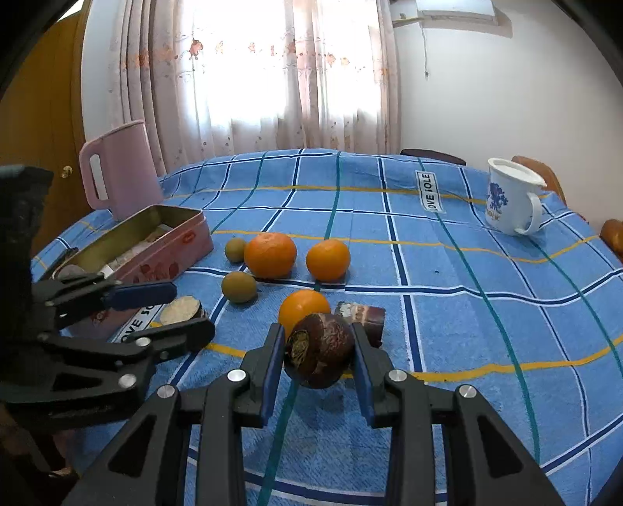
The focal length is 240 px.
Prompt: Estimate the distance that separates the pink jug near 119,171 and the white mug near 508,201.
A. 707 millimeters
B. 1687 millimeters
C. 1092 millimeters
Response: A

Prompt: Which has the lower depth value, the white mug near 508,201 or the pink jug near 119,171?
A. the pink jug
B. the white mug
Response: B

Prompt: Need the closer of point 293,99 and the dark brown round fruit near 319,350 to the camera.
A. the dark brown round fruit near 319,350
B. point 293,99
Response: A

